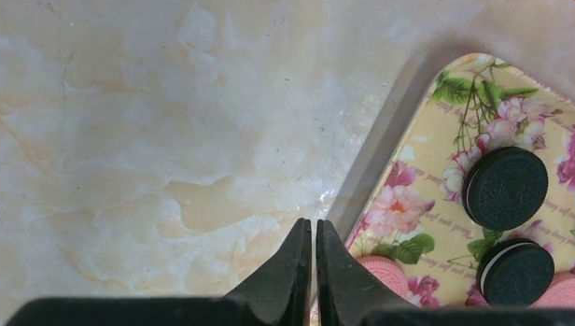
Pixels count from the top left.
the floral tray @ (419, 172) range from camera (millimeters): 206
greater camera distance (the surface at (166, 92), the surface at (484, 142)): surface at (484, 142)
the surface at (17, 74) camera distance (millimeters): 165
d(the floral tray @ (419, 172), the surface at (59, 225)) (millimeters): 175
depth to the surface at (357, 13) (millimeters): 178
the surface at (203, 113) z-depth (millimeters): 181
camera range to the surface at (335, 92) (millimeters): 188
the surface at (484, 142) distance from the surface at (335, 92) (millimeters): 87
